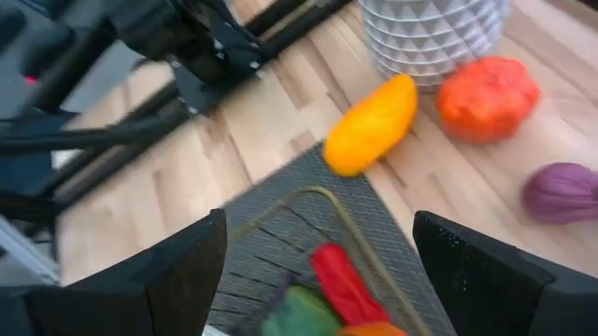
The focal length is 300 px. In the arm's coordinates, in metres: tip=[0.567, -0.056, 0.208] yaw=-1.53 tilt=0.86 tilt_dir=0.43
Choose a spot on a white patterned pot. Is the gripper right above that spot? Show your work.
White patterned pot: pixel (430, 34)
Spot straight below the gripper: (395, 272)
Error right in the image ≈ 0.061 m
Error up in the image ≈ 0.168 m
Image right, in the arm's axes = (cos(yaw), sin(yaw)) = (cos(-1.53), sin(-1.53)) = (0.041, -0.999)
Image up, in the arm's axes = (-sin(yaw), cos(yaw)) = (0.999, 0.041)
Move = error right × image right + error up × image up = 0.061 × (0.041, -0.999) + 0.168 × (0.999, 0.041) = (0.170, -0.054) m
New position = tip + move = (0.567, -0.056) + (0.170, -0.054) = (0.737, -0.110) m
Distance to move = √(0.170² + (-0.054)²) = 0.178 m
Lined up (within 0.02 m)? 0.178 ≥ 0.02, so no
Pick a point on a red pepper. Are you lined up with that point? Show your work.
Red pepper: pixel (341, 279)
Spot straight below the gripper: (395, 272)
Error right in the image ≈ -0.040 m
Error up in the image ≈ -0.007 m
Image right, in the arm's axes = (cos(yaw), sin(yaw)) = (cos(-1.53), sin(-1.53)) = (0.041, -0.999)
Image up, in the arm's axes = (-sin(yaw), cos(yaw)) = (0.999, 0.041)
Move = error right × image right + error up × image up = -0.040 × (0.041, -0.999) + (-0.007) × (0.999, 0.041) = (-0.009, 0.040) m
New position = tip + move = (0.567, -0.056) + (-0.009, 0.040) = (0.558, -0.016) m
Distance to move = √((-0.009)² + 0.040²) = 0.041 m
Lined up (within 0.02 m)? 0.041 ≥ 0.02, so no
